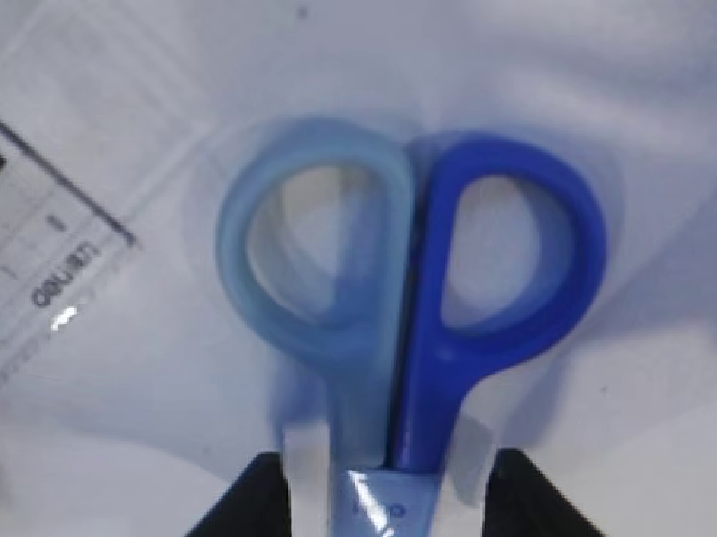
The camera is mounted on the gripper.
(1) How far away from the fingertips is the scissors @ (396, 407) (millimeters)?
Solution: 15 millimeters
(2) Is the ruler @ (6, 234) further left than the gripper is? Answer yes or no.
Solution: yes
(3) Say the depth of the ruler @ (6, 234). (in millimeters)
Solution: 88 millimeters
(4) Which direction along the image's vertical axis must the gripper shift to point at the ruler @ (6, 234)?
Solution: up
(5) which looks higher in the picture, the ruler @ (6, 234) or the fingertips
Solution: the ruler @ (6, 234)
